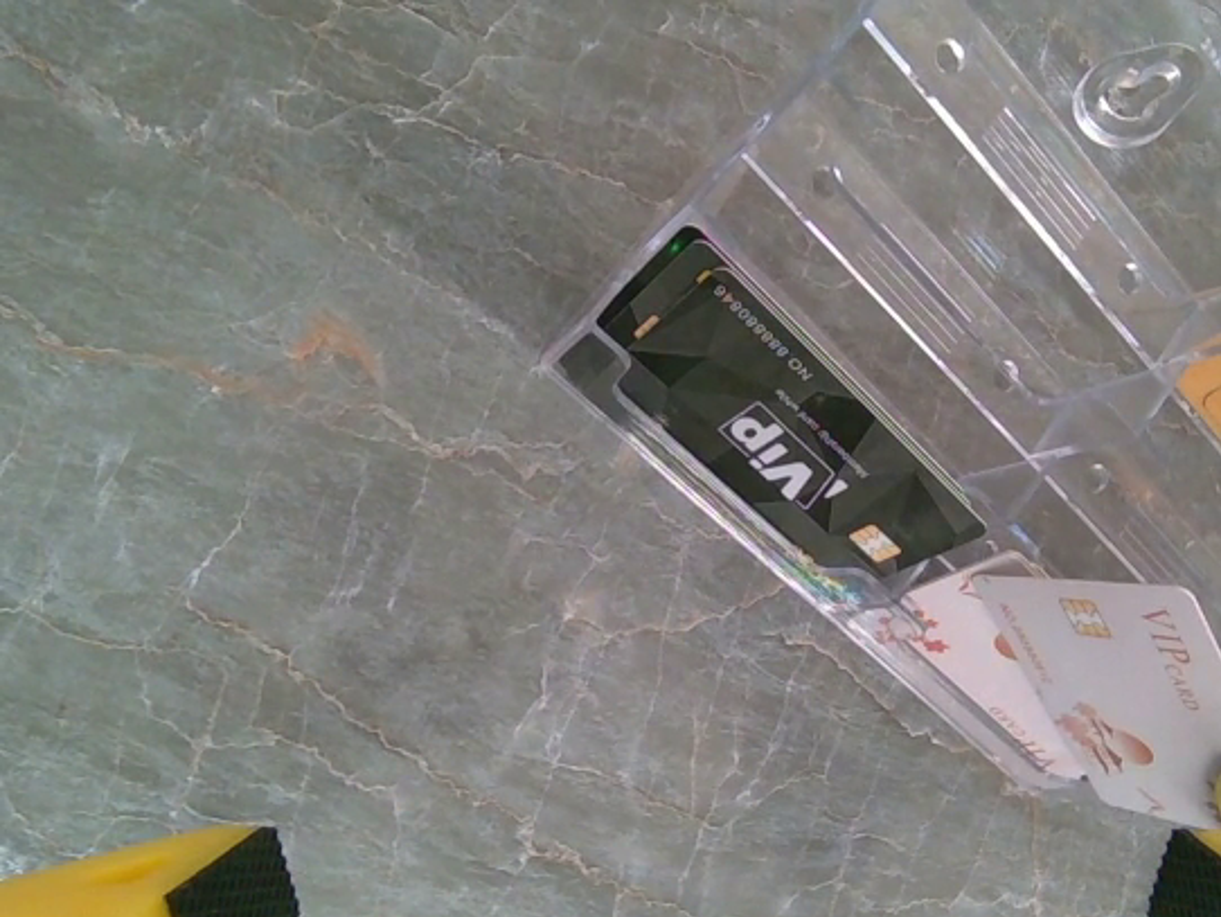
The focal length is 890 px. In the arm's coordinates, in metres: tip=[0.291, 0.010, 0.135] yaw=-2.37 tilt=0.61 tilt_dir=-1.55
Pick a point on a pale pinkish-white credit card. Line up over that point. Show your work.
Pale pinkish-white credit card: at (1123, 663)
Going straight down, the gripper lands at: (498, 683)
Gap right in the image ≈ 0.127 m
Gap up in the image ≈ 0.005 m
Image right, in the arm's axes = (cos(yaw), sin(yaw)) = (cos(-2.37), sin(-2.37)) = (-0.717, -0.697)
Image up, in the arm's axes = (-sin(yaw), cos(yaw)) = (0.697, -0.717)
Move = gap right × image right + gap up × image up = 0.127 × (-0.717, -0.697) + 0.005 × (0.697, -0.717) = (-0.088, -0.092) m
Goal = tip + move = (0.291, 0.010) + (-0.088, -0.092) = (0.203, -0.082) m
Distance to move = √((-0.088)² + (-0.092)²) = 0.127 m
Already lined up (within 0.02 m)? 0.127 ≥ 0.02, so no
